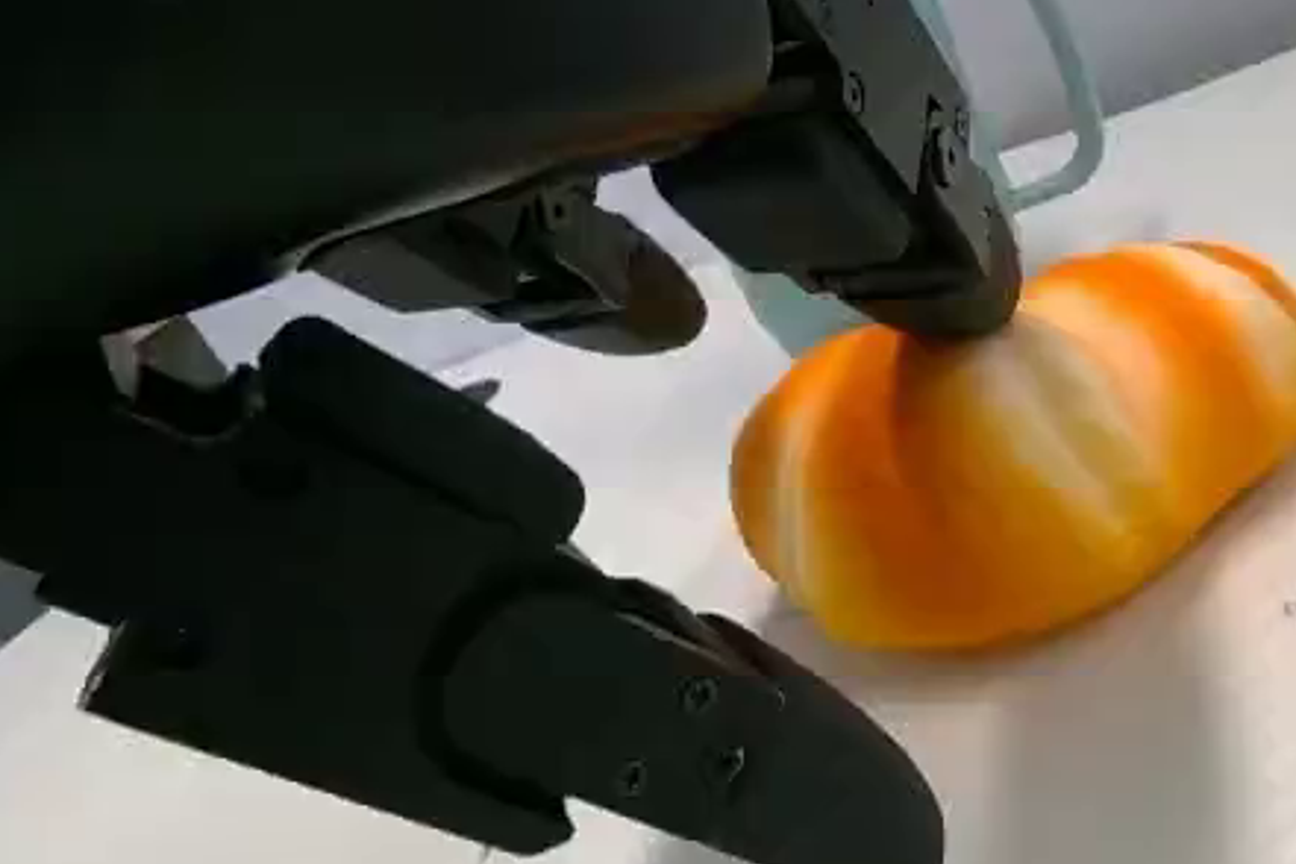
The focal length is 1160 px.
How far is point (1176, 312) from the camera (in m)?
0.180
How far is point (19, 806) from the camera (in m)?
0.333
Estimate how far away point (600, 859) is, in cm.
18.7
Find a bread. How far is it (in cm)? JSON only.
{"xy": [1047, 459], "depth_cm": 16.9}
